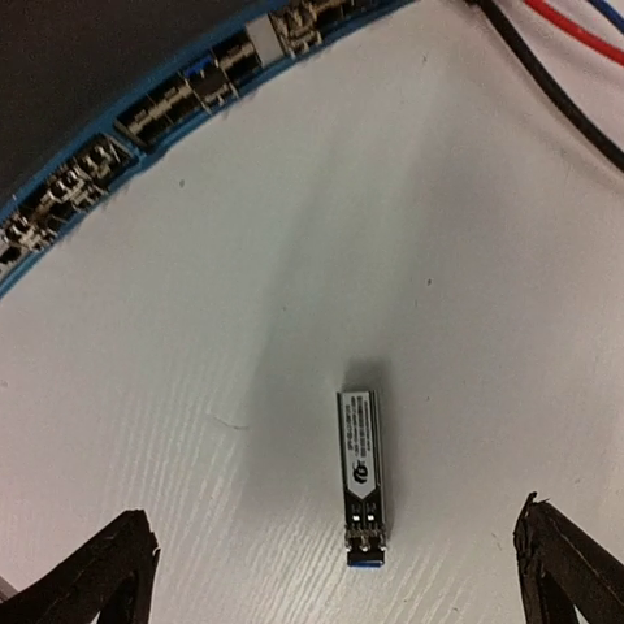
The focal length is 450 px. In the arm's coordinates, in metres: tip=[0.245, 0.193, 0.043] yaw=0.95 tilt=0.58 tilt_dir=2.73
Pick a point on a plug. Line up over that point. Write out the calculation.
Plug: at (363, 475)
Going straight down, the gripper lands at: (353, 486)
Gap right in the picture: about 0.003 m
Gap up in the picture: about 0.004 m
Picture right, in the arm's axes = (cos(yaw), sin(yaw)) = (cos(0.95), sin(0.95)) = (0.582, 0.813)
Picture up, in the arm's axes = (-sin(yaw), cos(yaw)) = (-0.813, 0.582)
Move = gap right * picture right + gap up * picture up = 0.003 * (0.582, 0.813) + 0.004 * (-0.813, 0.582) = (-0.002, 0.005) m
Target = tip + move = (0.245, 0.193) + (-0.002, 0.005) = (0.243, 0.198) m
Distance to move = sqrt((-0.002)^2 + 0.005^2) = 0.005 m
Lined up before the move (within 0.02 m)? 0.005 < 0.02, so yes
